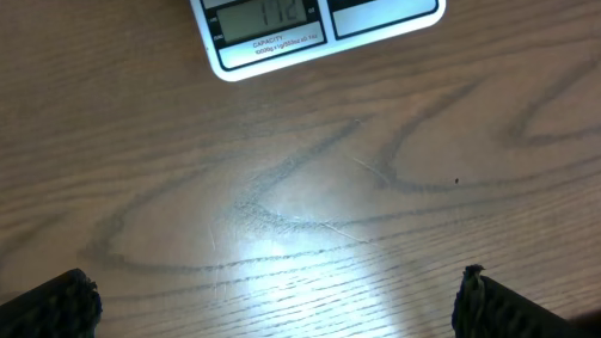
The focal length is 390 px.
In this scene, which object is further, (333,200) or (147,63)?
(333,200)

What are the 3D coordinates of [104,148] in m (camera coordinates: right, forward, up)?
(-0.133, 0.255, 0.014)

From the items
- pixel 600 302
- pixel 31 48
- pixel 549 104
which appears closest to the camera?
pixel 31 48

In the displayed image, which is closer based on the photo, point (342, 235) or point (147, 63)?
point (147, 63)

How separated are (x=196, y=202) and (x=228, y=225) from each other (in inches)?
1.09

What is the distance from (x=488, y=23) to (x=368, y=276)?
19.4cm

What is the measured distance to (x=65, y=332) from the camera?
8.4 centimetres

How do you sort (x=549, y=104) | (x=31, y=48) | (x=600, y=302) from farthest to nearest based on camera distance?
(x=600, y=302) → (x=549, y=104) → (x=31, y=48)

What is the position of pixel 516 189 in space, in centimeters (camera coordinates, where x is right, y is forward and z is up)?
(15.5, 28.6, -1.5)

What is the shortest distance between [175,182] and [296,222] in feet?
0.293

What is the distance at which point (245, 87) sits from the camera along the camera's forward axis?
10.09 inches

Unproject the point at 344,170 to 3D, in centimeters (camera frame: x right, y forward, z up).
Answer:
(3.0, 27.2, -0.1)

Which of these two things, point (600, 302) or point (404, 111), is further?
point (600, 302)

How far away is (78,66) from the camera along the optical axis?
9.60 inches

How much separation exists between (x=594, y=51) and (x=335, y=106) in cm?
18.3

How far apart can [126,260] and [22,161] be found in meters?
0.097

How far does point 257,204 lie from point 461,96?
15.9 centimetres

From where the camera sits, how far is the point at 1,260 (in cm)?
26.1

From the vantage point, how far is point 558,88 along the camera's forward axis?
10.86 inches

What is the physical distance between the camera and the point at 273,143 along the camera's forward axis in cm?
26.5

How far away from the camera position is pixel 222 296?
28.1 centimetres

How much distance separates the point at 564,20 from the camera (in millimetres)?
268

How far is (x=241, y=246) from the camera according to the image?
0.904 feet
